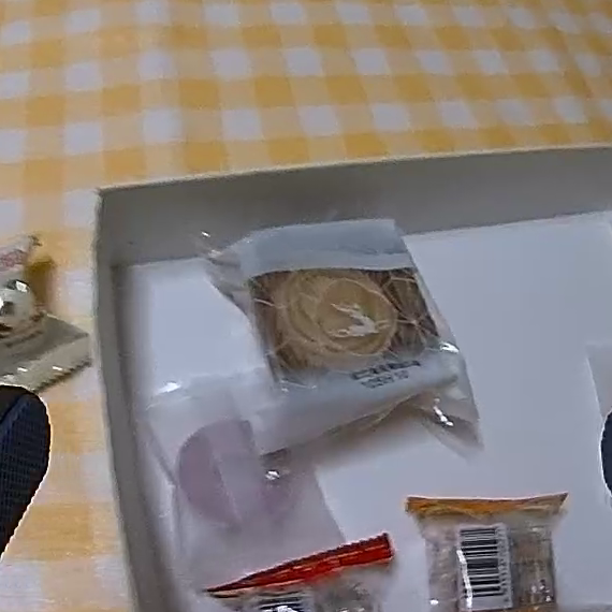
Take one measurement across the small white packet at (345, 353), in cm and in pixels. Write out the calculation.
Physical size ≈ 7.9 cm
Edge pixels: (315, 224), (363, 424)
Size in the image = √((363 - 315)² + (424 - 224)²) = 206 px
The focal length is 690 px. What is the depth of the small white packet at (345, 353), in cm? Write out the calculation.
Depth = focal length · physical size / size in the image = 690 · 7.9 / 206 = 26.5 cm
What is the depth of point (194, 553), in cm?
21.1
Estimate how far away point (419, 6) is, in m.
0.40
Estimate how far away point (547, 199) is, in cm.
29.7
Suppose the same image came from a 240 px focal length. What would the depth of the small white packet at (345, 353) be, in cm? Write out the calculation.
Depth = focal length · physical size / size in the image = 240 · 7.9 / 206 = 9.2 cm
